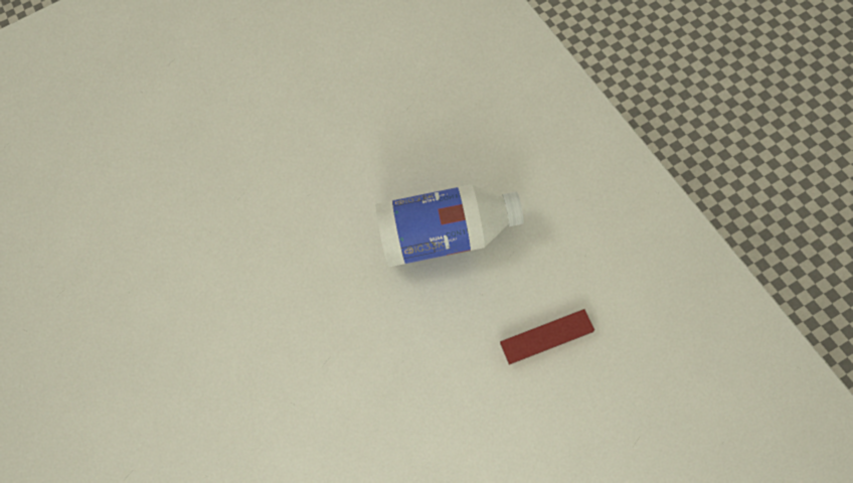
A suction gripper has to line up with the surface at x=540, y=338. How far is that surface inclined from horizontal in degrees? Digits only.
0

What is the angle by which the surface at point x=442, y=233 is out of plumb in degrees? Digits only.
48

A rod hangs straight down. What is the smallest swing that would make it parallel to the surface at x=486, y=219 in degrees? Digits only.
43

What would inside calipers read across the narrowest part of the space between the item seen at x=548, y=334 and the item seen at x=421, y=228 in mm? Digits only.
82

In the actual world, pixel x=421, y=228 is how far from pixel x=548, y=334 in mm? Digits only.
143

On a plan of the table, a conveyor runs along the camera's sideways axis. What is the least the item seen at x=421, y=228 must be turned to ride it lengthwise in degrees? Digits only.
10

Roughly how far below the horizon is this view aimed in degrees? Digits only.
67

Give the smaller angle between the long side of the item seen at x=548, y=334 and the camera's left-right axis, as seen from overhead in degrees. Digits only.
20

